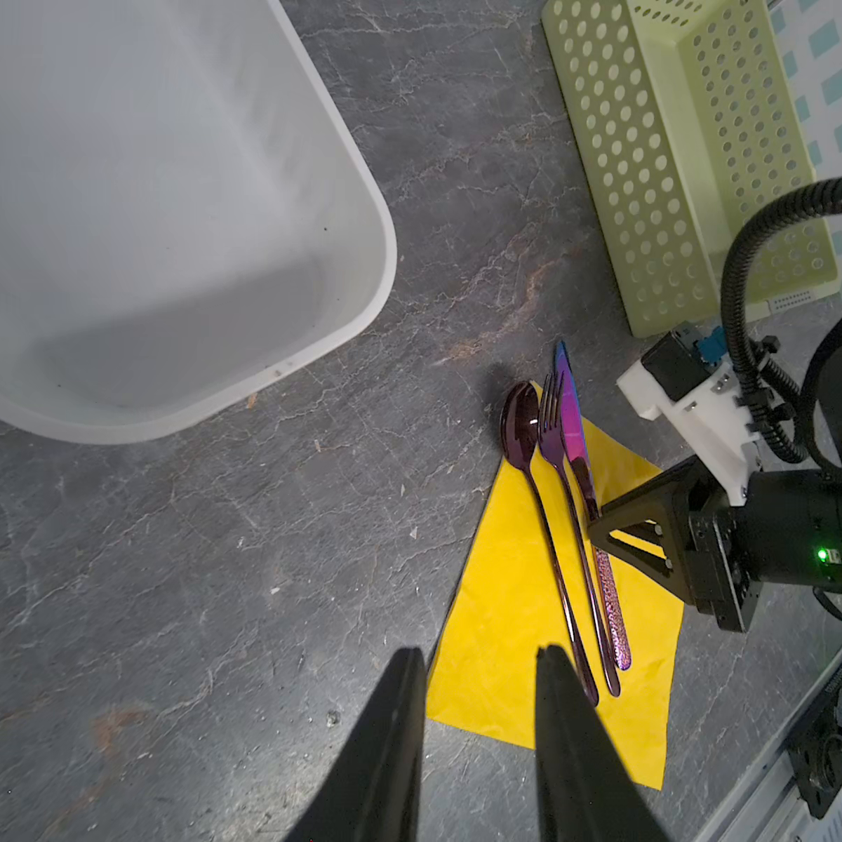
- Which side of the frame should the spoon at (519, 425) be slid toward to align with the gripper?
1) right
2) left
- 2
- Going sideways, which direction moves the gripper toward the knife at (570, 413): right or left?
1) right
2) left
- 1
